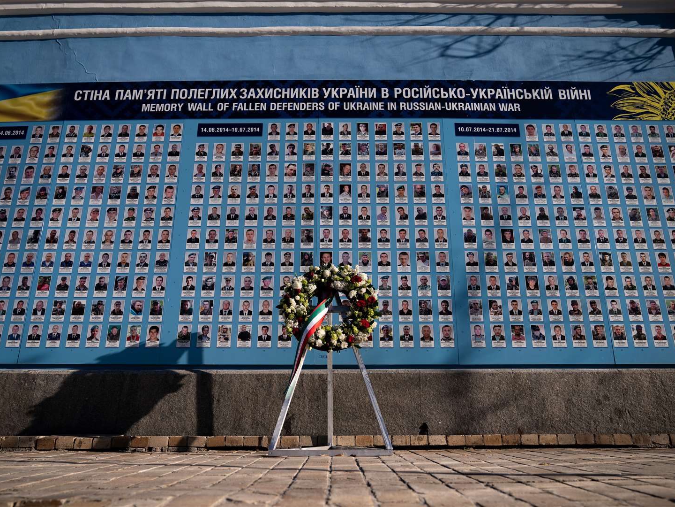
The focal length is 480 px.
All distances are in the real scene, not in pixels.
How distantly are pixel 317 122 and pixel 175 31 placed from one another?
9.38 feet

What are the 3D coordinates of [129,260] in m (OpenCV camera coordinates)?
(-2.93, 0.10, 6.75)

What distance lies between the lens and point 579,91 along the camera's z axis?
7399 mm

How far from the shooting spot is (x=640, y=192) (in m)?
6.89

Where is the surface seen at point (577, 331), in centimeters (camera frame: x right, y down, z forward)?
(323, 104, 632)

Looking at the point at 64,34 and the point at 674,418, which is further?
the point at 64,34

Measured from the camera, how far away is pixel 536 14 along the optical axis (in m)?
7.88

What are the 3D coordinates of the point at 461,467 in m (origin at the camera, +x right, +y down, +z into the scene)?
(0.98, 1.69, 3.74)

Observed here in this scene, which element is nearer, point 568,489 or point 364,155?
point 568,489

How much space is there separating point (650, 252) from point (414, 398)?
3.97 metres

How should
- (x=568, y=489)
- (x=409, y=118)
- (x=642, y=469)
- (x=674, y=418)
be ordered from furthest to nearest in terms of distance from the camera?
(x=409, y=118), (x=674, y=418), (x=642, y=469), (x=568, y=489)

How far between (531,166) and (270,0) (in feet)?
16.5

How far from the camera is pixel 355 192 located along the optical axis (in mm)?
6972

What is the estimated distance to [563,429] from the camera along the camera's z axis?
5.91 meters

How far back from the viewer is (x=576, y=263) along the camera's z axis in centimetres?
660

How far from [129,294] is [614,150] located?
737 cm

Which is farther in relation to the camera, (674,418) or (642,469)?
(674,418)

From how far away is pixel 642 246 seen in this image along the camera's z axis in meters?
6.66

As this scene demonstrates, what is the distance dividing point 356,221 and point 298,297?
6.02ft

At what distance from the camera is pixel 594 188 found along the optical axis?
6923 mm

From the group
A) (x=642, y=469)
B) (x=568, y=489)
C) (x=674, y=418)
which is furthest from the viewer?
(x=674, y=418)

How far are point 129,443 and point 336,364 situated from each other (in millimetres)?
2662

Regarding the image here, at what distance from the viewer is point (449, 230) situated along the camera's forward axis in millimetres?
6766
